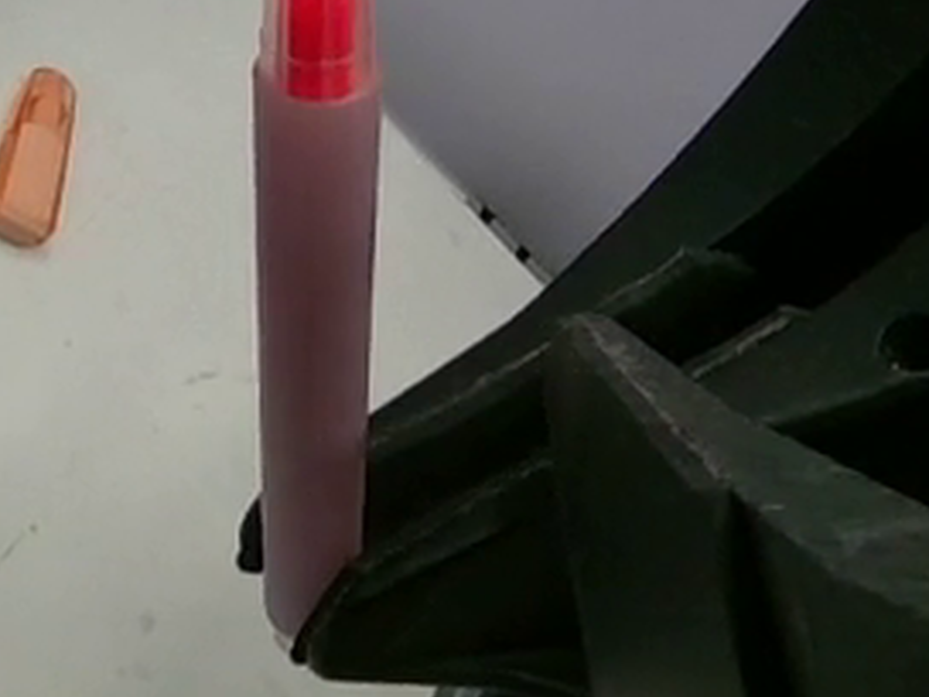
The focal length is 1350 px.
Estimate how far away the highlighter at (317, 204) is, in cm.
12.4
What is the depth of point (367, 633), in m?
0.15
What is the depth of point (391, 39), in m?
0.73
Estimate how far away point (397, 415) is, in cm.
16.5
